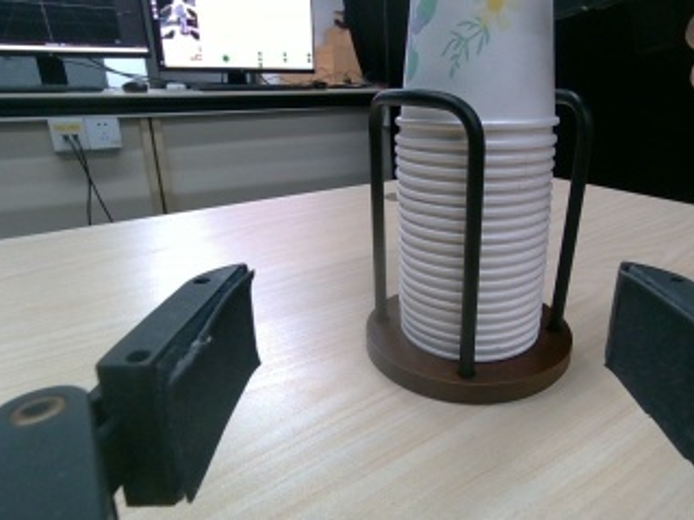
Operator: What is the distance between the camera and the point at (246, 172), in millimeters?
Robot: 1646 mm
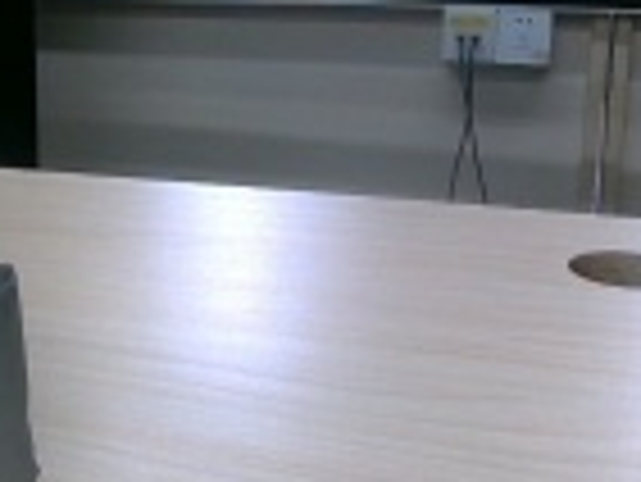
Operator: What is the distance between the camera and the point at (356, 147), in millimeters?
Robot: 1641 mm
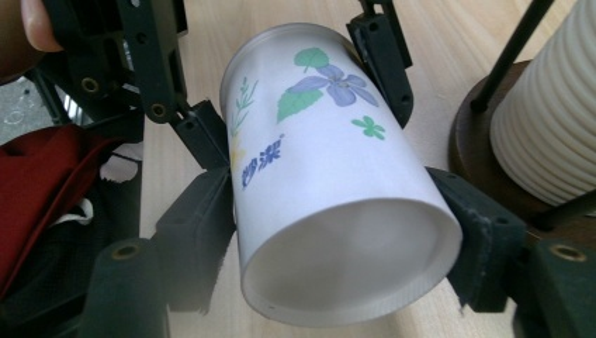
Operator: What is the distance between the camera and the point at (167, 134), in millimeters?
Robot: 204 mm
